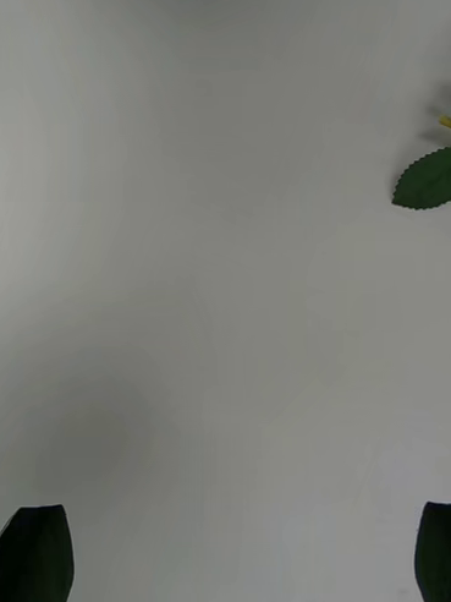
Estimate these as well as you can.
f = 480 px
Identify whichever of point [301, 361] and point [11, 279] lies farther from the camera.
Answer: point [11, 279]
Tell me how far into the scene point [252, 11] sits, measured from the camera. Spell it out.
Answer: thirty centimetres
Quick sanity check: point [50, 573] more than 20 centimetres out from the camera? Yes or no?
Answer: no
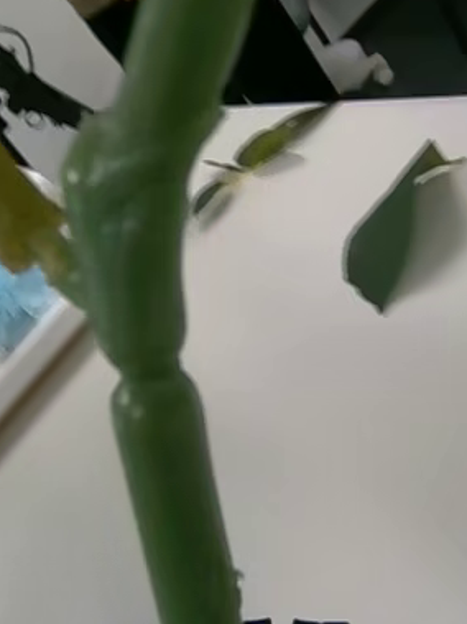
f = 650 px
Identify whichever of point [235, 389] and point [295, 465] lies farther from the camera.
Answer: point [235, 389]
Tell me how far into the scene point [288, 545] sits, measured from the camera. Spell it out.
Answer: twenty-nine centimetres
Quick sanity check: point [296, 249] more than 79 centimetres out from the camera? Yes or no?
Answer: no
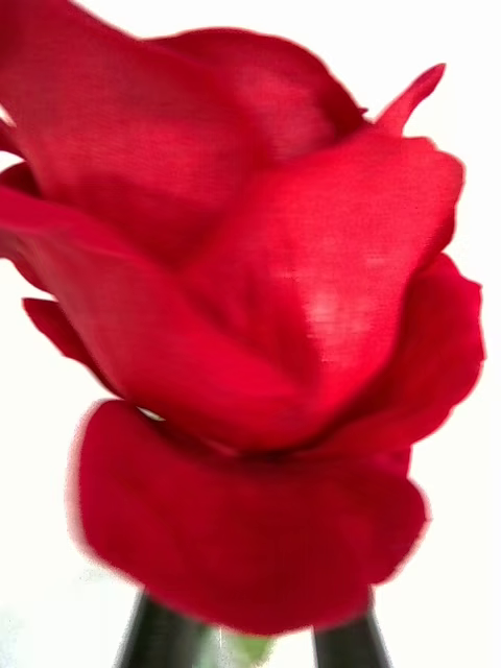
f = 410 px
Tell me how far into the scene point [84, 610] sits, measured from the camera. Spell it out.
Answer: ten centimetres
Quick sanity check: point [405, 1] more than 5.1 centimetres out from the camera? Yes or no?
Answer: yes
